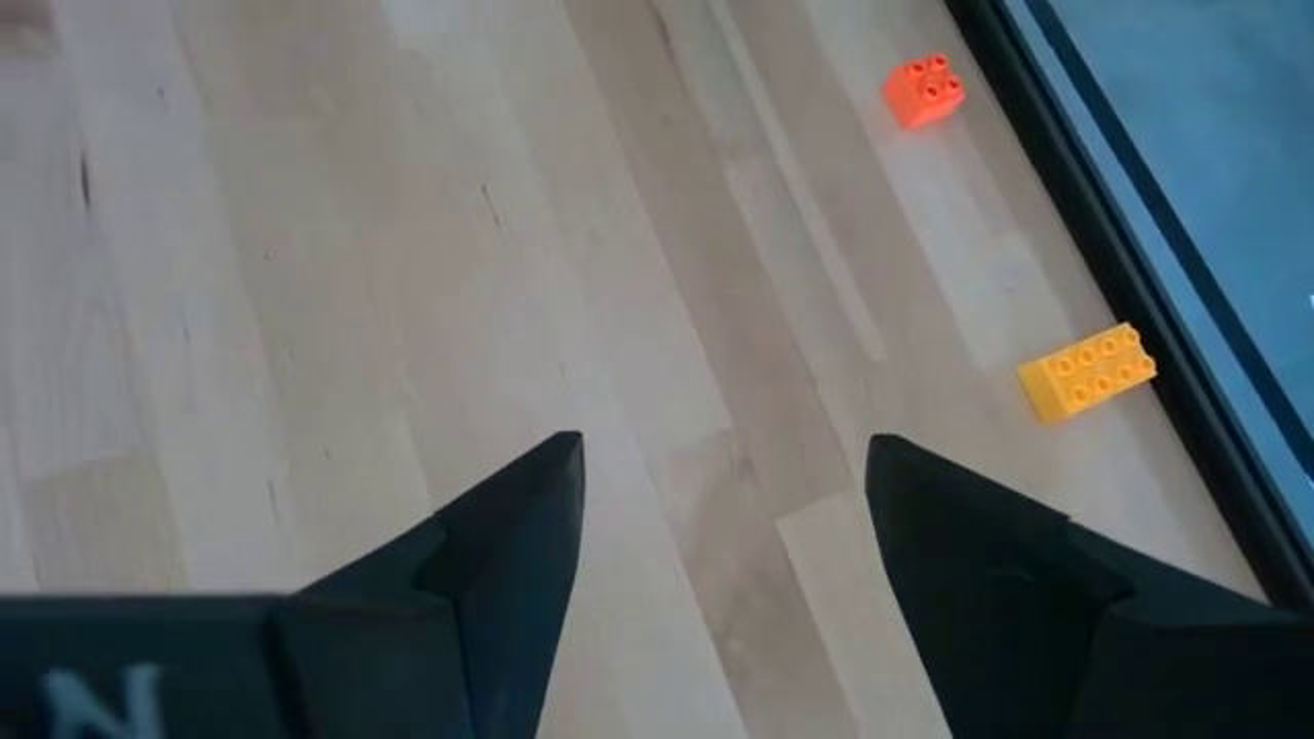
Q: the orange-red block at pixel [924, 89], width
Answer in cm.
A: about 4.0 cm
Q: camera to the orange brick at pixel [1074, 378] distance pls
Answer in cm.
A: about 34.4 cm
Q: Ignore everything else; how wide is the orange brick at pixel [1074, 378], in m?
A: about 0.030 m
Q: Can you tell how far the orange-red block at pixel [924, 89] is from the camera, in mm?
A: about 376 mm
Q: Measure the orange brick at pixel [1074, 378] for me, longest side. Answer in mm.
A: about 68 mm
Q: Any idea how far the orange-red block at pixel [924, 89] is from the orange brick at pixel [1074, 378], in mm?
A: about 180 mm
